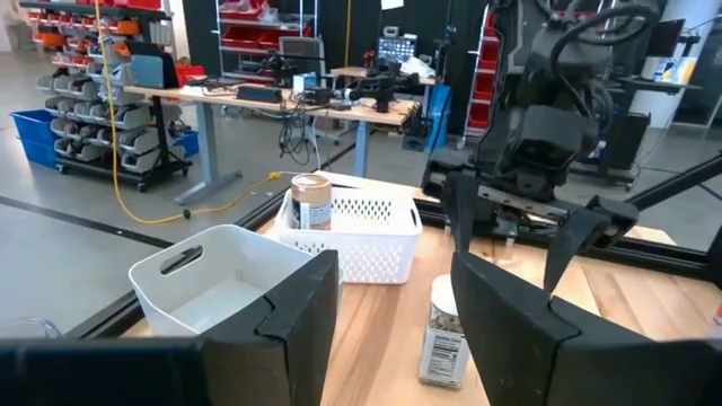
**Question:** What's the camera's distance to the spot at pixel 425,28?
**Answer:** Its depth is about 431.6 centimetres.

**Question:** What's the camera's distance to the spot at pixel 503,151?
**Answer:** Its depth is about 33.2 centimetres.

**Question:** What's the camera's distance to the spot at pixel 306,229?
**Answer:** Its depth is about 50.3 centimetres.

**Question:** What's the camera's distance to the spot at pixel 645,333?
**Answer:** Its depth is about 45.0 centimetres.

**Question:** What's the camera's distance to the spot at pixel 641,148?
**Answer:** Its depth is about 356.7 centimetres.

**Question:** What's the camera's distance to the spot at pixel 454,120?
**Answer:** Its depth is about 454.7 centimetres.

